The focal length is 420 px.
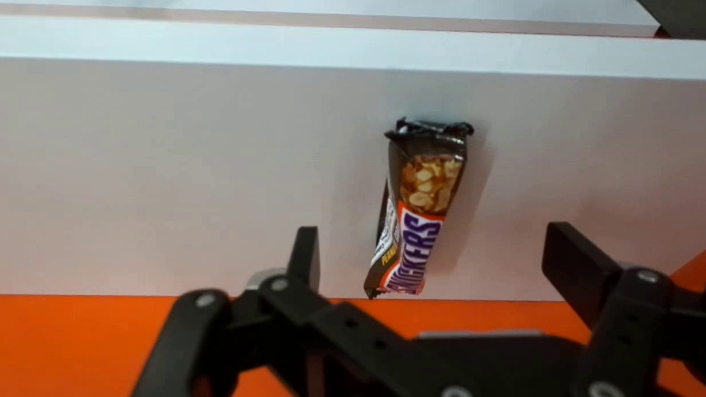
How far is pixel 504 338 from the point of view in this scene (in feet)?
0.317

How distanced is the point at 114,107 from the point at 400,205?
0.394ft

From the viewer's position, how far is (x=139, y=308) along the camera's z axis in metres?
0.283

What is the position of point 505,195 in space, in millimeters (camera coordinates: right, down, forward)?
(74, -2, 205)

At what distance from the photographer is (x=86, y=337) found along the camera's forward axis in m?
0.270

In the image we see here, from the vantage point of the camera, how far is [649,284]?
0.113 metres

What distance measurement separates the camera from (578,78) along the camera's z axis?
15.5 cm

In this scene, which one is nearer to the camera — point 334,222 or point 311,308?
point 311,308

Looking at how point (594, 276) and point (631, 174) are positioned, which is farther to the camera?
point (631, 174)

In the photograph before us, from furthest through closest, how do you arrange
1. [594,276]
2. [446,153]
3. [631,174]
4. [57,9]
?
[57,9] > [631,174] > [446,153] > [594,276]

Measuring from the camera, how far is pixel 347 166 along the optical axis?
0.189 m

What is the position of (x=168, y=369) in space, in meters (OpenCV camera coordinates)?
(-0.038, 0.035, 0.086)

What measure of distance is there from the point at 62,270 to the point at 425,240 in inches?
8.88

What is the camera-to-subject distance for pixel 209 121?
0.555 ft

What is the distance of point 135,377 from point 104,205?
0.378ft

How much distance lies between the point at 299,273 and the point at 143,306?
20.7 centimetres

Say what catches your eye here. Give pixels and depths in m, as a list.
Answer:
- shelf [181, 164]: 0.188 m
- orange wall [68, 342]: 0.268 m
- candy bar [421, 210]: 0.177 m

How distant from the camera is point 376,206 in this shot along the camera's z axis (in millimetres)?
211
